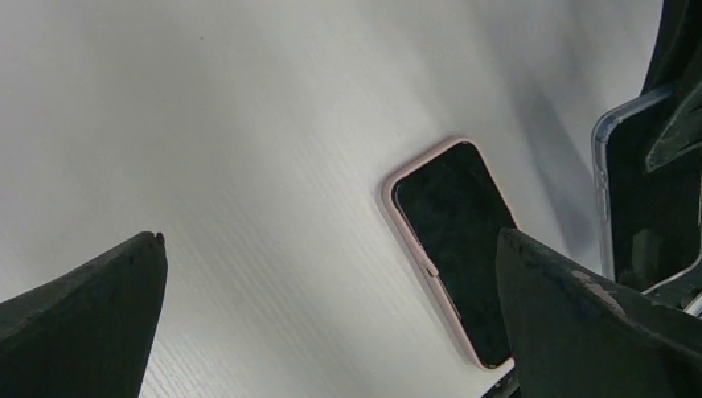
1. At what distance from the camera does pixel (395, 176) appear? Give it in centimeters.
36.5
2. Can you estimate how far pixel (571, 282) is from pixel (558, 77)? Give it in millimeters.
347
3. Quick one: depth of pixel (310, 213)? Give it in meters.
0.352
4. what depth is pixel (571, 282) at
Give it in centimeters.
10.5
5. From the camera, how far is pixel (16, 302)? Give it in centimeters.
9.7
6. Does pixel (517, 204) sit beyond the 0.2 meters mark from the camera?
Yes
